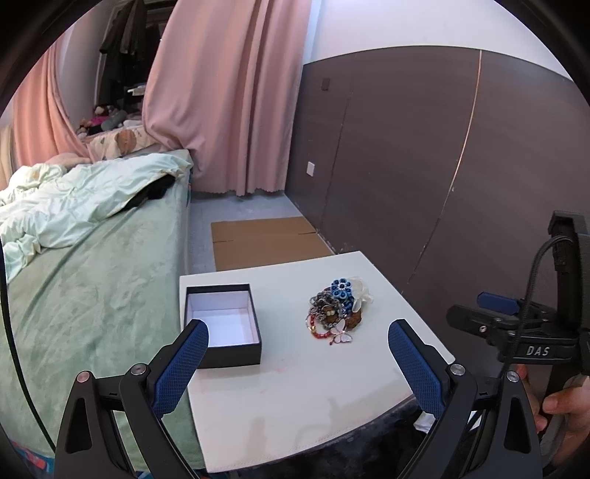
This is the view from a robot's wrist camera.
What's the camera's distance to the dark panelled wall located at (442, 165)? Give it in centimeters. 62.3 centimeters.
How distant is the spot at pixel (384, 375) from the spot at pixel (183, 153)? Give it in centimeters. 155.3 centimeters.
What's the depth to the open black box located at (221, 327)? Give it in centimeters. 34.2 centimeters.
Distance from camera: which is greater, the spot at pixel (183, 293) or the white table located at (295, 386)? The spot at pixel (183, 293).
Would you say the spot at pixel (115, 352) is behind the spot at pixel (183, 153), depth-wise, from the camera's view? No.
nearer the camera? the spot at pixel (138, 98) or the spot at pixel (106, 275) The spot at pixel (106, 275).
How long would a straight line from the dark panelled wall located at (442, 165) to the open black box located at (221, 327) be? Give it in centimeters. 81.0 centimeters.
